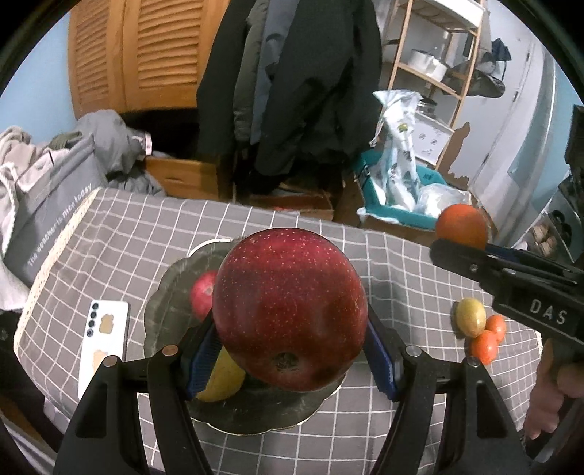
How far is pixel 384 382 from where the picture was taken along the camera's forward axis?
0.066m

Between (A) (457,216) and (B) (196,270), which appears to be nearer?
(A) (457,216)

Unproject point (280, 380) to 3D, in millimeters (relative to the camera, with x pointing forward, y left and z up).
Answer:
(75, 4, -51)

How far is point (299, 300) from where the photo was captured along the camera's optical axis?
7.0cm

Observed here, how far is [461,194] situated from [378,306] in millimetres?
471

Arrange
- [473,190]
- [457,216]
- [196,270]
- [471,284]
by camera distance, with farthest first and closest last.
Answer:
[473,190] > [471,284] > [196,270] > [457,216]

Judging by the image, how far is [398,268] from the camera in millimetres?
348

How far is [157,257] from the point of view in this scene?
1.021 ft

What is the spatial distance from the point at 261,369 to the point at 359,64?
0.614 metres

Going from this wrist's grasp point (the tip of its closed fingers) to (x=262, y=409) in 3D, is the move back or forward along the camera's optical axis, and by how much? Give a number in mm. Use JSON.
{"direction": "forward", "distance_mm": 56}

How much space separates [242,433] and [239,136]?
0.603 metres

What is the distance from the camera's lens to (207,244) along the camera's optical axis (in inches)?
12.77

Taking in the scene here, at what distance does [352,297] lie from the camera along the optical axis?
3.10 inches

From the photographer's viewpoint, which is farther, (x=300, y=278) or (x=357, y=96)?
(x=357, y=96)

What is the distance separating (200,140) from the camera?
534mm

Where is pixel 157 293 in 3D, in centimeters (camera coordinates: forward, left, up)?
(23.7, 16.5, -5.8)

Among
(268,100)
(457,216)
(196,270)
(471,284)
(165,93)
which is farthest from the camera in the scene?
(165,93)

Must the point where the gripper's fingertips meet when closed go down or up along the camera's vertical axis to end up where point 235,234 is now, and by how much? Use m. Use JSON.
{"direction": "up", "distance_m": 0.054}

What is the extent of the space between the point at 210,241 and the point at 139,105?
64.2 centimetres

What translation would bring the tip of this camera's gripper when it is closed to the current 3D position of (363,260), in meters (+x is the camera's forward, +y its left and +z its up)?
(0.211, -0.115, 0.013)

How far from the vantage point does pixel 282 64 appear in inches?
14.29

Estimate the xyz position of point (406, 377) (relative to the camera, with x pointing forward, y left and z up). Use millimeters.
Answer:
(62, -41, -46)

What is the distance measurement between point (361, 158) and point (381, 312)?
0.474 metres

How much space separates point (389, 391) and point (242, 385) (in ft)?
0.668

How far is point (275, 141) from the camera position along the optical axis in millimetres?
485

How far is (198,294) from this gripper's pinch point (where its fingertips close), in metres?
0.149

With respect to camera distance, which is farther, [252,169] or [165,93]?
[252,169]
